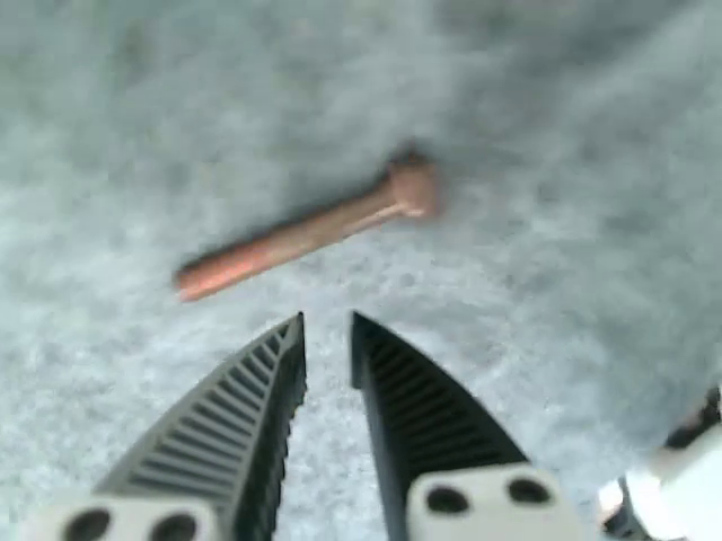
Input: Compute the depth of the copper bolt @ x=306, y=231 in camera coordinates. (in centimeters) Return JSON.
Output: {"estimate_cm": 13.8}
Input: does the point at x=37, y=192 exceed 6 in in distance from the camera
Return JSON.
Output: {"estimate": false}
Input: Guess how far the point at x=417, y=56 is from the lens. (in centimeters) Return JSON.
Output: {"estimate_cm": 11.9}
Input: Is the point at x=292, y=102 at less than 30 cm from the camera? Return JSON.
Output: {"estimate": true}
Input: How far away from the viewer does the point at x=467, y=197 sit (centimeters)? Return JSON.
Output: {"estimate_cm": 14.3}
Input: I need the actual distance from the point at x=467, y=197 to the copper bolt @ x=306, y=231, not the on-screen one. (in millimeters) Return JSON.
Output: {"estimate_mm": 46}
